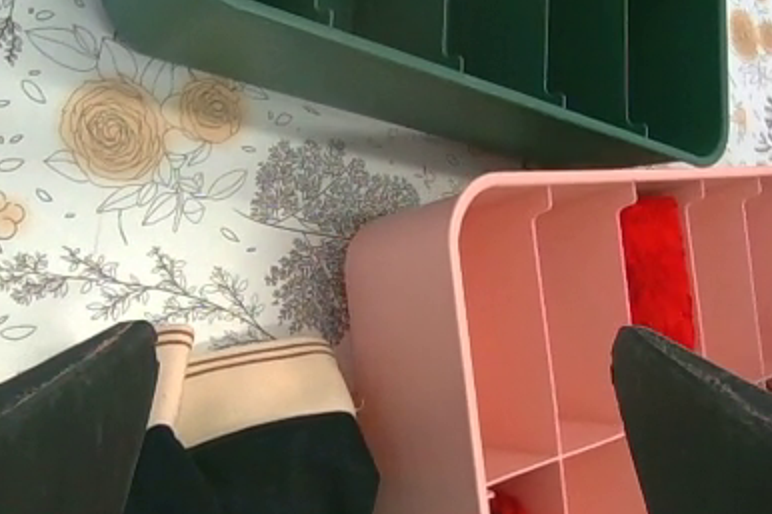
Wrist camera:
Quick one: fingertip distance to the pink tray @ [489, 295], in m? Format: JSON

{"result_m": 0.204}

